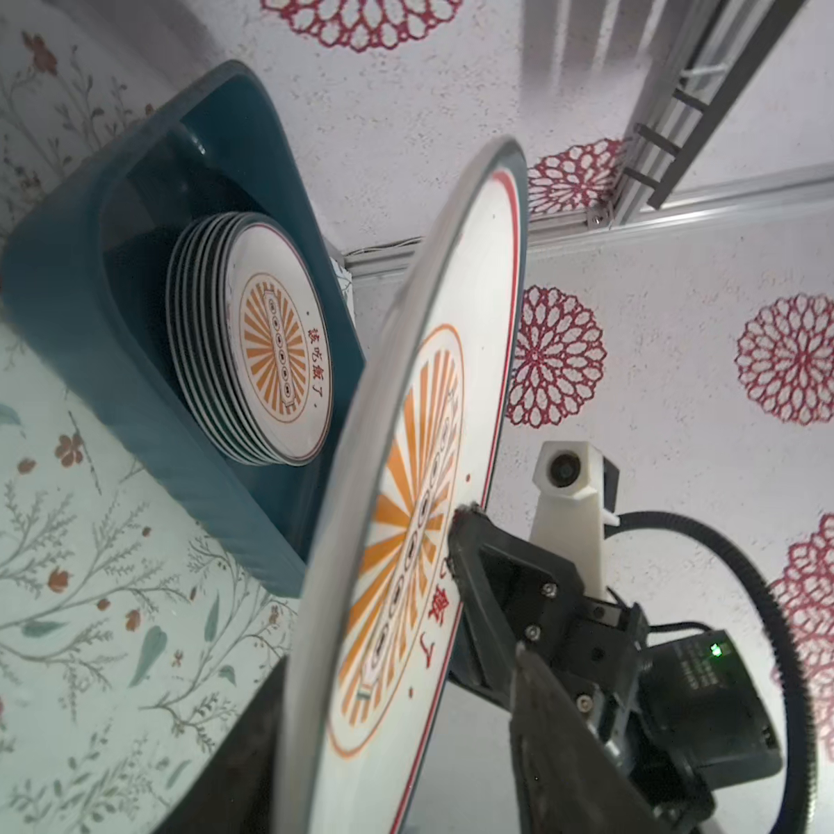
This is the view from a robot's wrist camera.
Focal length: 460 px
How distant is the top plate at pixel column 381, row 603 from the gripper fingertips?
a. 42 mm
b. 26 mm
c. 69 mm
b
